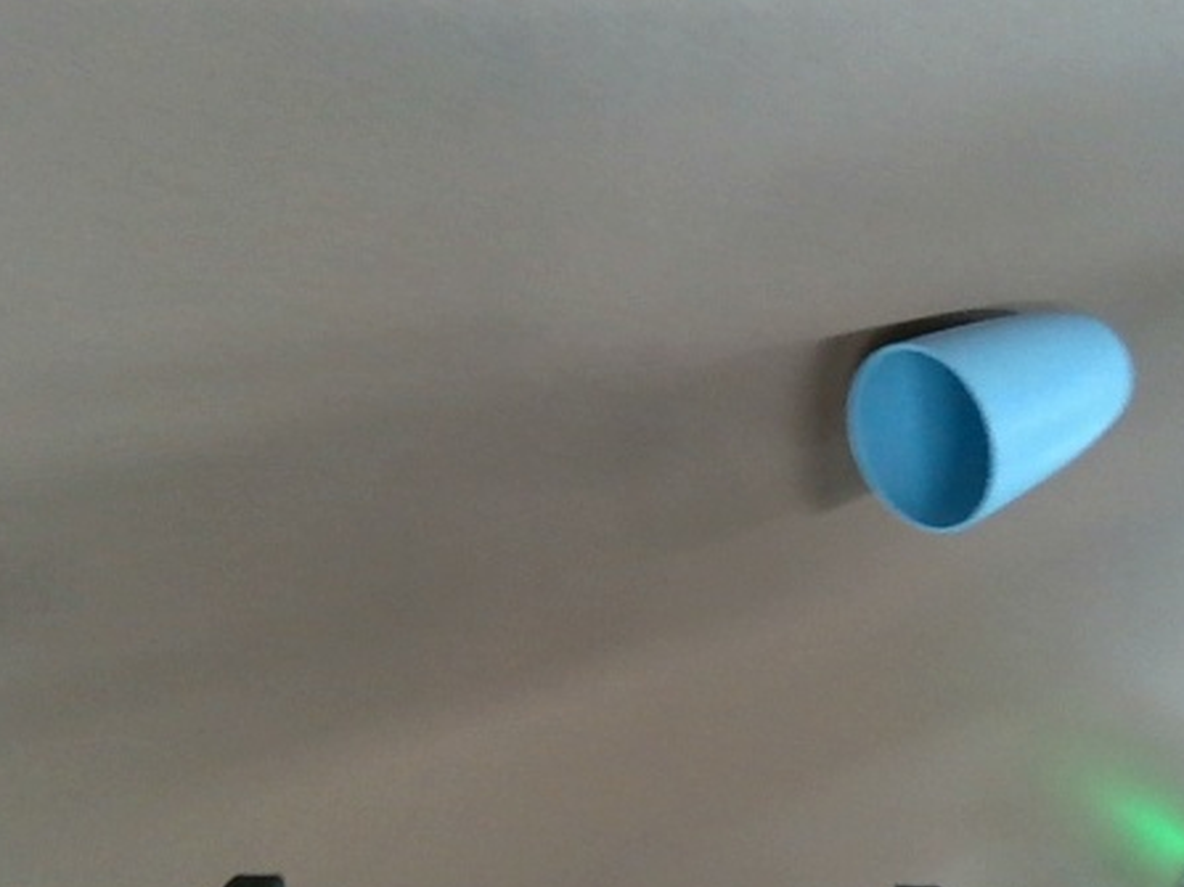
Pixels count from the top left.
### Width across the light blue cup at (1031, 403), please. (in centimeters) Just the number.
7.2

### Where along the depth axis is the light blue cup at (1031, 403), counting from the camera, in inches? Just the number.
15.7

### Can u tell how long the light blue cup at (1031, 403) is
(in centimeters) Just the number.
12.5

